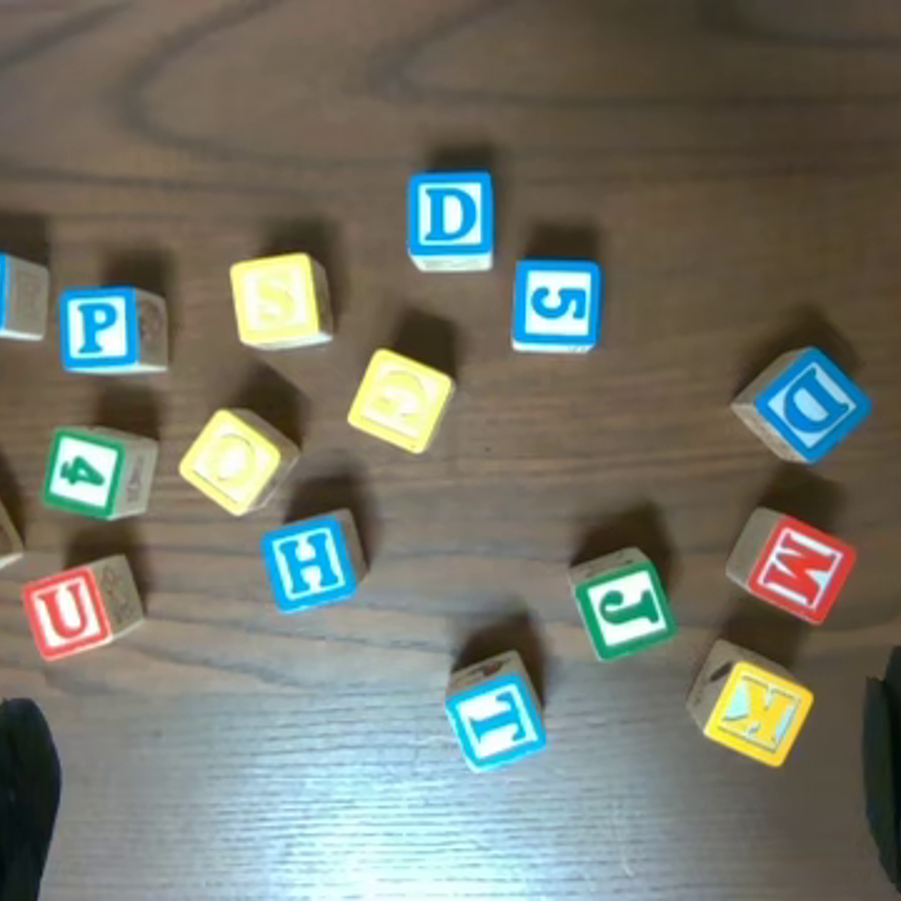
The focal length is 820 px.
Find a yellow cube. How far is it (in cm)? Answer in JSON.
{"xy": [279, 296], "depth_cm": 30.0}
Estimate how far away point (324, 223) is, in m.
0.328
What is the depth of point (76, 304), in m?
0.306
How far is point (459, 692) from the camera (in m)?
0.300
